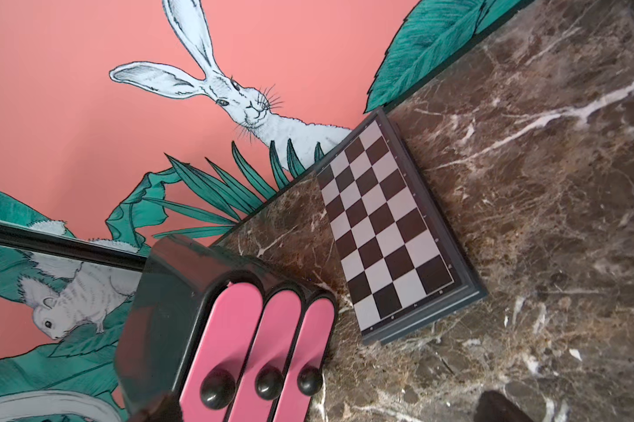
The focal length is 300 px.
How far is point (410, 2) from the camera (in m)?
0.332
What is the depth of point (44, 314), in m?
0.604
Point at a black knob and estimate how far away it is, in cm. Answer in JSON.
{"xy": [217, 388], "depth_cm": 26.8}
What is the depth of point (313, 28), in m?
0.346
